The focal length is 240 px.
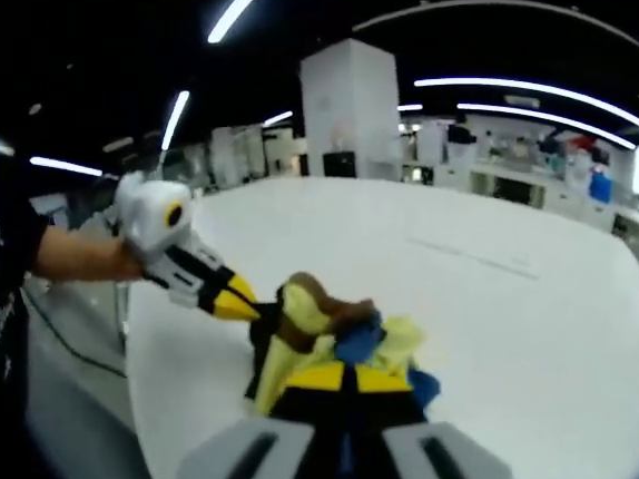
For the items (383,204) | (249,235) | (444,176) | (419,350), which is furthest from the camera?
(444,176)

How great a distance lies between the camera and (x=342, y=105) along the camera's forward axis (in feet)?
8.38

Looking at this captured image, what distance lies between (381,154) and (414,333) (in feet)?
8.97

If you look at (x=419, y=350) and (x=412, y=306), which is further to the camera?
(x=412, y=306)

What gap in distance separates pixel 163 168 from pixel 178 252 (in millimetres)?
6011

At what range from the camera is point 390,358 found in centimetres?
16.4

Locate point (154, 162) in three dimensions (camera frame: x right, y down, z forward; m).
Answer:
(-4.049, -1.926, 4.421)

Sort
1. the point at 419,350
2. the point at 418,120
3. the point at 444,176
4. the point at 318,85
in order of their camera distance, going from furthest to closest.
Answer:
the point at 418,120 → the point at 318,85 → the point at 444,176 → the point at 419,350

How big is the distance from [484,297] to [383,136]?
3.01 m

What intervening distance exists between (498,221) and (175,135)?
6260 millimetres

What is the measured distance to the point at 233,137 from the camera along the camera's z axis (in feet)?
17.48

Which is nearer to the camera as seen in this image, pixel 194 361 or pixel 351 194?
pixel 194 361

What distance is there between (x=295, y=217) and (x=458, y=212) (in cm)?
51.3

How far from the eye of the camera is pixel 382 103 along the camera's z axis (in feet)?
8.88

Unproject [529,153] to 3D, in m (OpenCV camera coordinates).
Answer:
(4.656, -2.120, 3.438)

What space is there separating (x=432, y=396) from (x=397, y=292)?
18.4 centimetres

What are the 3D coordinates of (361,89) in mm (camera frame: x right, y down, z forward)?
(460, -1863, 2430)

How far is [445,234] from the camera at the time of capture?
48.6 centimetres

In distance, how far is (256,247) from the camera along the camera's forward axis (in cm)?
54.0

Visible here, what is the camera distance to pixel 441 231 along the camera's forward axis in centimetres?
50.9

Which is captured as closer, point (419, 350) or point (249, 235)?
point (419, 350)

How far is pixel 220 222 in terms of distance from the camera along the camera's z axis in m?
0.81

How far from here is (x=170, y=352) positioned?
0.24 m
